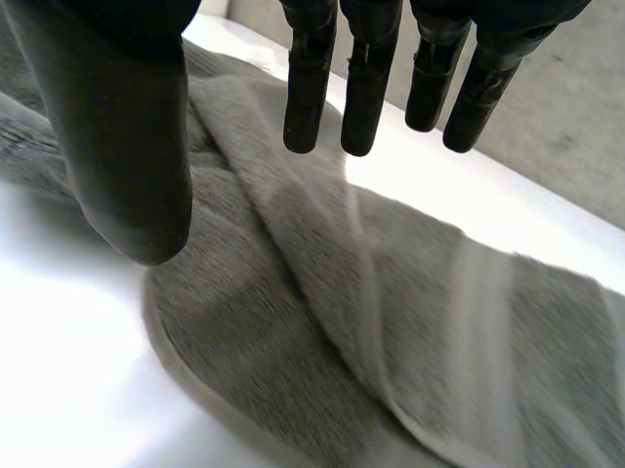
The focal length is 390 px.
When you look at this photo, can you tell me which of the two, the surface at (270, 22) or the surface at (571, 180), is positioned farther away from the camera that took it?
The surface at (270, 22)
What's the depth of the surface at (578, 151) in this frame? A rough figure will do.
23 in
I'd like the distance from the camera to the surface at (537, 194). A rough figure will do.
23 in
How far from the camera would you say the surface at (579, 211) is? A rough figure will do.
22 in
How much distance separates the camera from the surface at (223, 34)? A rough figure will do.
30 in
Is the surface at (600, 166) less than 42 in out from the lens? Reply YES or NO.
YES
